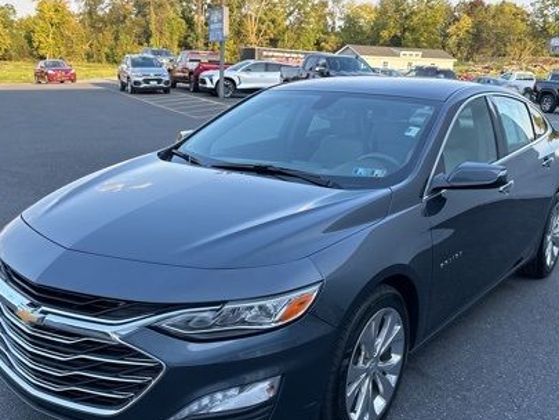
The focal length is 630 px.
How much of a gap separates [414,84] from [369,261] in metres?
1.85

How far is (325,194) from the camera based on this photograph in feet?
10.3

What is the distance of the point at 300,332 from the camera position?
241 cm

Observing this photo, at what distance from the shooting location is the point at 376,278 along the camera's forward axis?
108 inches

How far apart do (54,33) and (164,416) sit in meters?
84.7

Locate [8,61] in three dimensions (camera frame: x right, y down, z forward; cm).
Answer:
(-3257, -1783, 7679)

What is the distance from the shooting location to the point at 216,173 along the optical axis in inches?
139

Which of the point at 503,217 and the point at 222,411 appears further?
the point at 503,217

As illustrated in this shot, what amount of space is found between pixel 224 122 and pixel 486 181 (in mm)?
1873

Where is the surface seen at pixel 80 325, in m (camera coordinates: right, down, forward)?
(-0.74, 0.43, 2.35)

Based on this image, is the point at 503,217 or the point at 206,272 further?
the point at 503,217

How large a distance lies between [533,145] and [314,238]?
2.90 m

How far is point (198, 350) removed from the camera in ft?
7.52

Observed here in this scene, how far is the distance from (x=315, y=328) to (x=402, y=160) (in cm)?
129

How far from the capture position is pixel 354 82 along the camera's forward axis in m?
4.38

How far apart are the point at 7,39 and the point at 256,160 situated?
8076 centimetres

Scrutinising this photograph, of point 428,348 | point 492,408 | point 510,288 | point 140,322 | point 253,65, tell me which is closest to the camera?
point 140,322

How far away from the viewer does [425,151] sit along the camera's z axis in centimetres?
342

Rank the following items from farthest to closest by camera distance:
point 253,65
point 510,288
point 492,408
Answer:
point 253,65, point 510,288, point 492,408

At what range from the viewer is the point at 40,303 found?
2.48 metres

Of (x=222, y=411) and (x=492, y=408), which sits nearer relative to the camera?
(x=222, y=411)

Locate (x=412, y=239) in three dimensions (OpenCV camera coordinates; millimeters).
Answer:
(639, 144, 3050)

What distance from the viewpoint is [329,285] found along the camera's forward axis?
8.27 ft
